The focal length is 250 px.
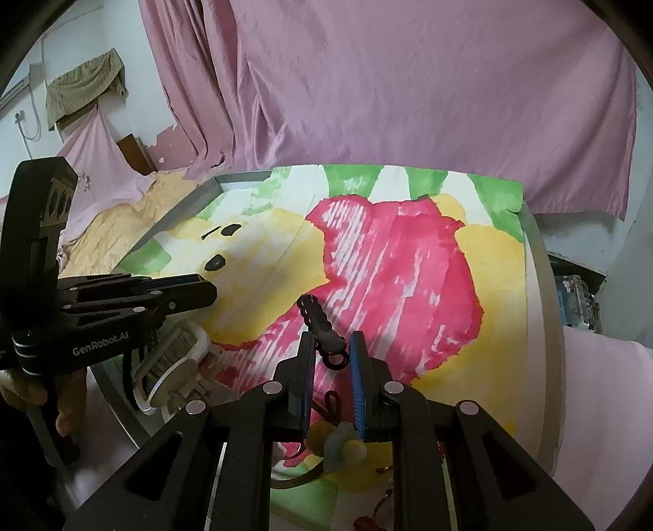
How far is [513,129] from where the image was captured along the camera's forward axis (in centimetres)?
49.4

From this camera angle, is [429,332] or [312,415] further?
[429,332]

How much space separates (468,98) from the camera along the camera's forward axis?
50.5 centimetres

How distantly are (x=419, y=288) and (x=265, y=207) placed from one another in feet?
0.570

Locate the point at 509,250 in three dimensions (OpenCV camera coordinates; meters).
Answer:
(0.128, -0.018, 0.144)

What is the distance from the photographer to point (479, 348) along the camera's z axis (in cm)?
11.7

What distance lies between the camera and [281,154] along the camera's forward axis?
0.718m

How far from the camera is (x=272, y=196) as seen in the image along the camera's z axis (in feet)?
0.818

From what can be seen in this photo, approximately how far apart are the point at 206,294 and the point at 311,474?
13.3 centimetres

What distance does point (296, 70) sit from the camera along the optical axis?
24.18 inches

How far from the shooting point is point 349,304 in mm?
157

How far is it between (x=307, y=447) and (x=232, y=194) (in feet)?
0.917

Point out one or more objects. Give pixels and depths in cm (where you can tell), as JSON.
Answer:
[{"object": "black hair clip", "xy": [320, 325], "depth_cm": 13.9}, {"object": "clear plastic organizer box", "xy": [176, 368]}]

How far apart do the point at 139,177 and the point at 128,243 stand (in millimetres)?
1233

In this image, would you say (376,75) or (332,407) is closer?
(332,407)

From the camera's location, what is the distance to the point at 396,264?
0.556 feet

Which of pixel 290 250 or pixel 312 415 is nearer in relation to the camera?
pixel 312 415

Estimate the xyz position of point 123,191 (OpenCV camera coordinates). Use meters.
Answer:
(-1.738, -0.716, 1.510)
